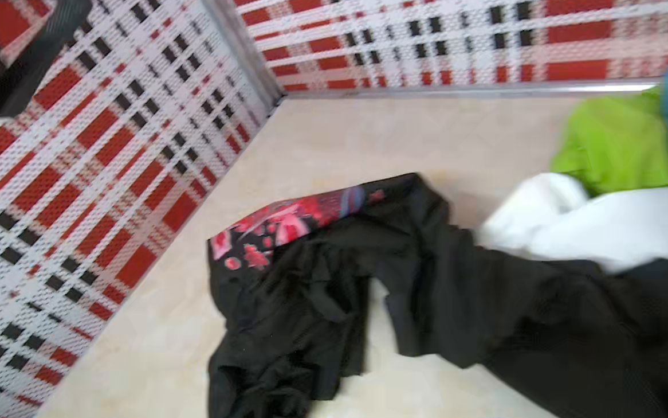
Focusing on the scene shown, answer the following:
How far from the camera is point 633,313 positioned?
0.698ft

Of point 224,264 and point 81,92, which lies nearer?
point 224,264

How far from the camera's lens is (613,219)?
0.27 metres

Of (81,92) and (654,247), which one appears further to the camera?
(81,92)

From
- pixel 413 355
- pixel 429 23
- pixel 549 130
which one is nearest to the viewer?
pixel 413 355

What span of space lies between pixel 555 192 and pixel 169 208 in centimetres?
60.2

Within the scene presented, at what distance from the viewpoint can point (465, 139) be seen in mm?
477

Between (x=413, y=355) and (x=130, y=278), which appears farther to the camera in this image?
(x=130, y=278)

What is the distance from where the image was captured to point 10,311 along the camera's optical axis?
517 mm

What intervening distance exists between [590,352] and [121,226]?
642 mm

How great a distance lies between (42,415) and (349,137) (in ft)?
1.81

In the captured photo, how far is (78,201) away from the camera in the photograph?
56.7 centimetres

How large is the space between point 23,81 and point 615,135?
37.4 centimetres

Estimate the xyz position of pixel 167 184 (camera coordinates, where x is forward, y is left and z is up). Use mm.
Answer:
(674, 296, 39)

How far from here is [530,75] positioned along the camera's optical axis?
1.731 ft

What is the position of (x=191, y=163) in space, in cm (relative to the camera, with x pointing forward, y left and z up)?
(70.5, 26.3, 7.7)

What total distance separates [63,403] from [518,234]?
57.4 centimetres

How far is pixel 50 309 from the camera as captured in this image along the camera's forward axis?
55.6cm

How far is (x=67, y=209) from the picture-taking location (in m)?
0.56

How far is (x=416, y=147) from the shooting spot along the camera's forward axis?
505 millimetres

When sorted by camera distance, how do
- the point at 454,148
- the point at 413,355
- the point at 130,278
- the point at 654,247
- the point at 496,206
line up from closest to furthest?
the point at 654,247 < the point at 413,355 < the point at 496,206 < the point at 454,148 < the point at 130,278

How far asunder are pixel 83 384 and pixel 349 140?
1.577 ft

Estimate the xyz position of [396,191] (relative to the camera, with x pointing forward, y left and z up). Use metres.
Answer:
(0.343, -0.055, 0.013)
